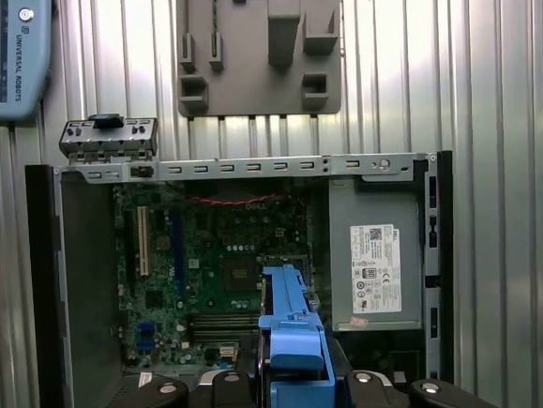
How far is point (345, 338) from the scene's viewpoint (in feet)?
1.567

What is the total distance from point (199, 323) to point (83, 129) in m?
0.264

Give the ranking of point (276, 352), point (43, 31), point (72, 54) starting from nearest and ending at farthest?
point (276, 352), point (43, 31), point (72, 54)

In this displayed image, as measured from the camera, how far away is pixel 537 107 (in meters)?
0.478

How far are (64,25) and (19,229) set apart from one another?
10.82 inches

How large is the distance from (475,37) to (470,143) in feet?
0.445

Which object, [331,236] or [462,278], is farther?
[462,278]

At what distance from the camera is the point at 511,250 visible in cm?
48.2

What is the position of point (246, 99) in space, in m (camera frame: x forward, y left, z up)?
(0.475, 0.032, 0.133)

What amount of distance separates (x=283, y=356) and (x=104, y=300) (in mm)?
367

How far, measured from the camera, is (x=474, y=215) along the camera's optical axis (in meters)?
0.481

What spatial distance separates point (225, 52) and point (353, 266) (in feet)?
1.036

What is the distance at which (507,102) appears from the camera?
478 mm

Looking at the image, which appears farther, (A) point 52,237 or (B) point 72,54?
(B) point 72,54

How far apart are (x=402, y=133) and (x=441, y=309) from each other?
247 mm

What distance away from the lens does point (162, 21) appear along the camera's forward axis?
1.574ft

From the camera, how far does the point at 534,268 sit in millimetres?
482

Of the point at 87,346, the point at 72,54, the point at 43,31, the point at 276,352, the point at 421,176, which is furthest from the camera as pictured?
the point at 72,54

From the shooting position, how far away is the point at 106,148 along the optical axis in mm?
354

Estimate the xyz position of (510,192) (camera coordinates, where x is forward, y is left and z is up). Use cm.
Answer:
(48.0, -31.1, 1.5)

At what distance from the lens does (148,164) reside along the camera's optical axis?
310mm

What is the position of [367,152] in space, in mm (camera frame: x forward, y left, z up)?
(481, -124, 67)

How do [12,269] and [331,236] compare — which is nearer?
[331,236]
